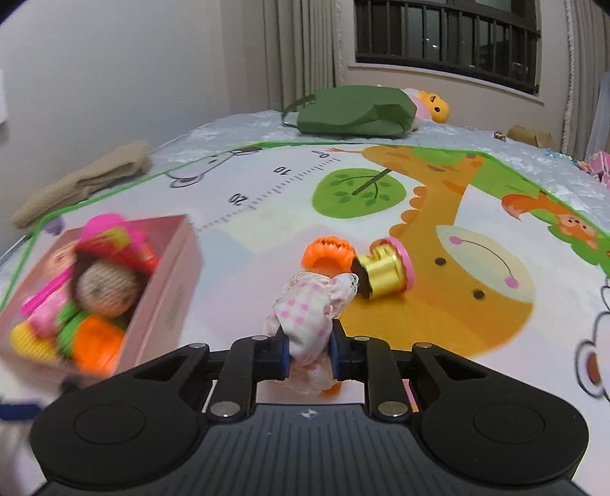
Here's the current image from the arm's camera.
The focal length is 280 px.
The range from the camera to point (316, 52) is 1.55 metres.
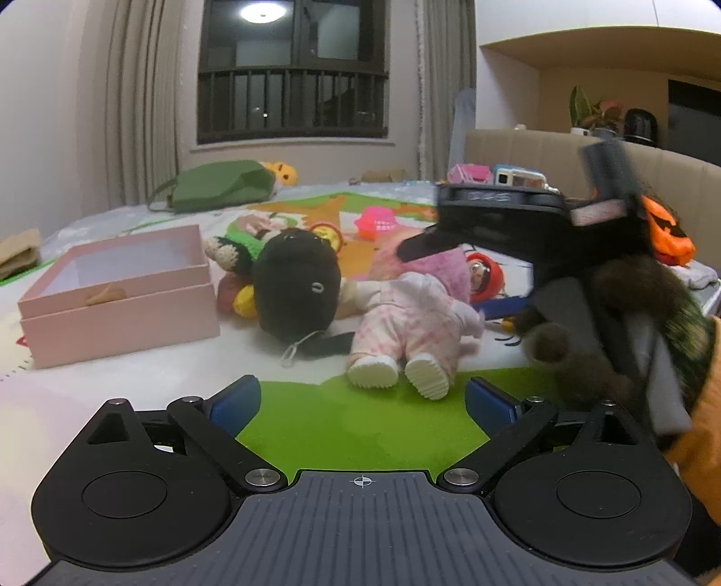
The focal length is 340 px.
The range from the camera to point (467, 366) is 0.23 metres.
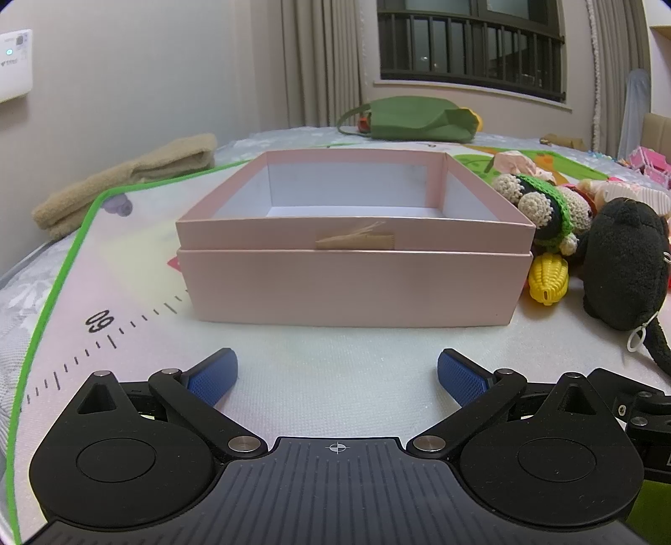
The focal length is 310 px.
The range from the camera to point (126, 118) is 0.62 metres.
